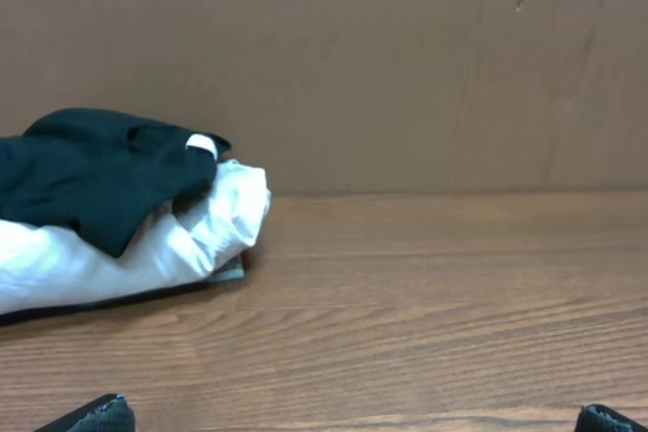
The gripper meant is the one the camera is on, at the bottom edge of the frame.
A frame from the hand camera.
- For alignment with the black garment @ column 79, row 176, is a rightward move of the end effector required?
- no
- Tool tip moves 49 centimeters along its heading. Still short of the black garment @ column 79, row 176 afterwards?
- no
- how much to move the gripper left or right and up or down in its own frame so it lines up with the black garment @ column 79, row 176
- left 22.8 centimeters, down 3.3 centimeters
